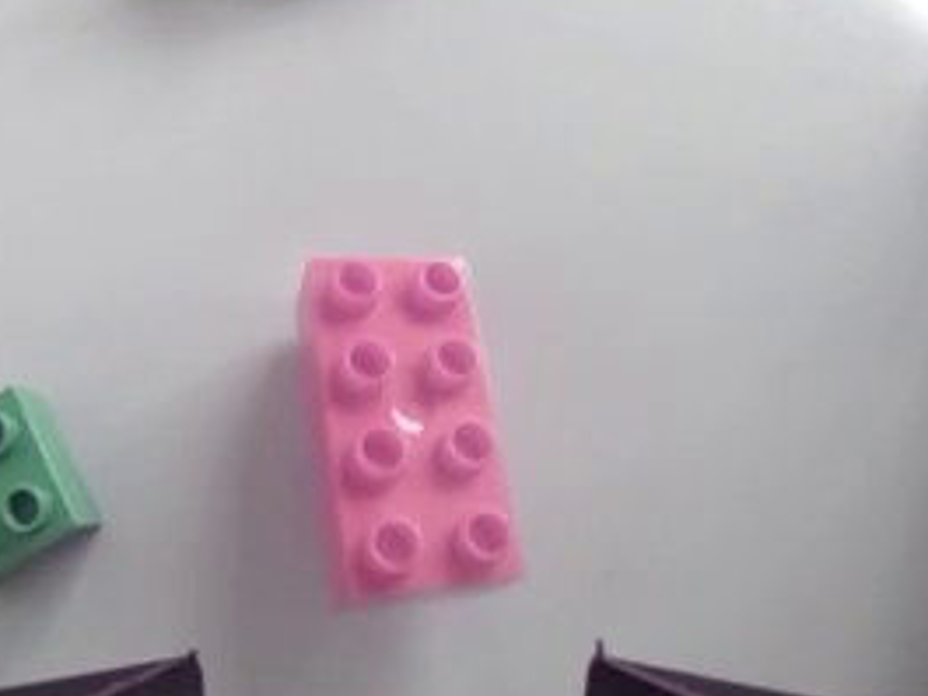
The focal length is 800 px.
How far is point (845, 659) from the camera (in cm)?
17.6
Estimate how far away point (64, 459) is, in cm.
15.5
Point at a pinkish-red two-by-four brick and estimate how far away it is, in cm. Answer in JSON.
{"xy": [407, 424], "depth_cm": 14.6}
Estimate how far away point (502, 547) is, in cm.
14.2
